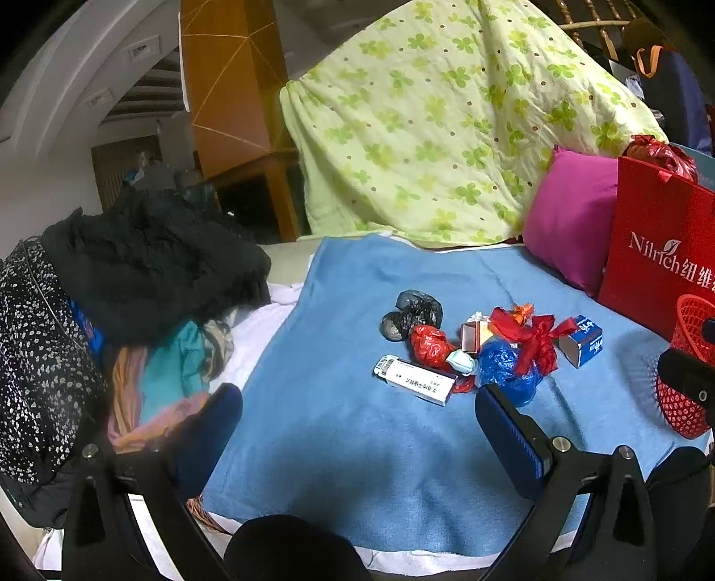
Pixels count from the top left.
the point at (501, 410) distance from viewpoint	8.0 cm
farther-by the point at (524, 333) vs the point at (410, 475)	7.9 cm
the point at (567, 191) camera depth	49.2 cm
